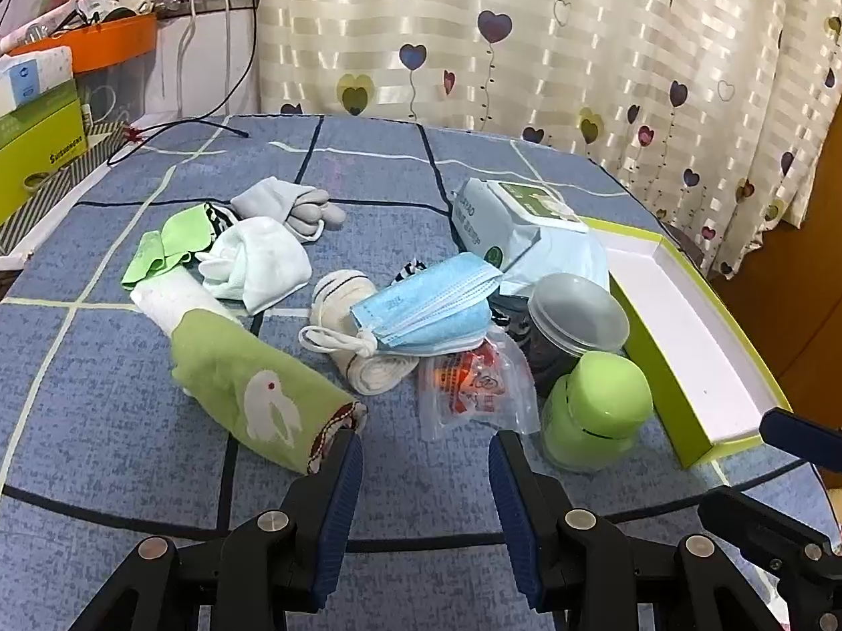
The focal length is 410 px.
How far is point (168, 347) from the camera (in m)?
0.238
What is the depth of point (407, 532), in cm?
19.0
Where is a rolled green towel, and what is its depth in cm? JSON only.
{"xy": [252, 388], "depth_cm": 18.3}
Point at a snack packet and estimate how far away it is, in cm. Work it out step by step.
Location: (470, 388)
Edges: (417, 395), (532, 376)
Apparent size = sqrt((532 - 417)^2 + (395 - 376)^2) = 117 px
Physical size ≈ 7.1 cm
Depth = focal length * physical size / apparent size = 410 * 7.1 / 117 = 24.9 cm
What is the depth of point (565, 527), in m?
0.075
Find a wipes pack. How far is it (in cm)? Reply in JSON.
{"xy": [516, 223], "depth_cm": 30.3}
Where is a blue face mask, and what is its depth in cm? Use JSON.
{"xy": [430, 306], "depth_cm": 20.8}
